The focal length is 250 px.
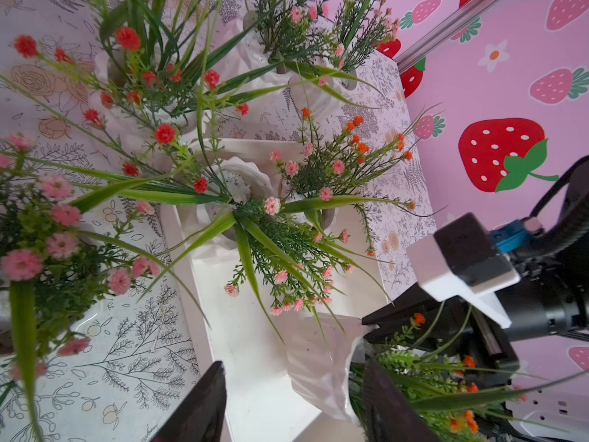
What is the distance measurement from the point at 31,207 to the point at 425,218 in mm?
687

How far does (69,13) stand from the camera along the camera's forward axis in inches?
9.76

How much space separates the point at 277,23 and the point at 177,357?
0.34 metres

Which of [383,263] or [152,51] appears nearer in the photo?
[152,51]

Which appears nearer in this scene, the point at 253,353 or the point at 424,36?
the point at 253,353

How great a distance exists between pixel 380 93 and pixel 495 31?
11.92 inches

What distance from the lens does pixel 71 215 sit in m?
0.11

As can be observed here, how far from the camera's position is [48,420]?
18.2 centimetres

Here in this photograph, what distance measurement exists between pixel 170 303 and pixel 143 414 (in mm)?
89

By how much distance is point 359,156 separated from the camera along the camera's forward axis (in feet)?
0.75

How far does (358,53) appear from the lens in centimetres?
35.9

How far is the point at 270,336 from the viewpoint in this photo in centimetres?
29.8

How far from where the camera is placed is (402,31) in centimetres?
65.0

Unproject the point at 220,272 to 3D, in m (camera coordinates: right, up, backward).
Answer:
(-0.083, -0.055, -0.278)

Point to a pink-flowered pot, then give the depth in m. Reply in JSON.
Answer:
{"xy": [239, 183], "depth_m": 0.262}

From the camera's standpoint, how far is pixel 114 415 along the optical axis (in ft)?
0.67

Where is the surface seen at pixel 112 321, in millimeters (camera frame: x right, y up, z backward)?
(-160, -83, -217)
